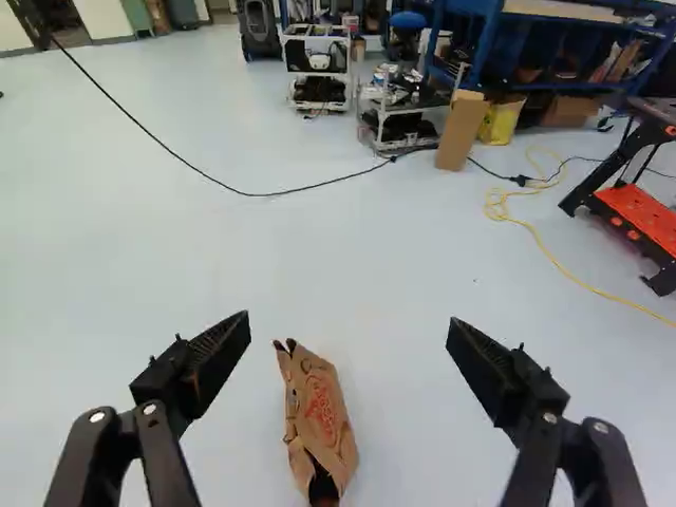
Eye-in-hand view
**In this wrist-camera image, is the tall cardboard box at <468, 105> farther from the camera than the brown paper grocery bag at <318, 435> or closer to it?**
farther

**If the robot picked up the brown paper grocery bag at <318, 435>, which way would it have to carry it in the image to reach the tall cardboard box at <468, 105>, down or up?**
up

**Assess: is the tall cardboard box at <468, 105> narrow enough for a finger spread of 0.5 m? Reply YES or NO.**
YES

**Would a person carrying the tall cardboard box at <468, 105> over to the brown paper grocery bag at <318, 435> have to move it toward the right or the left side of the photo?**
left

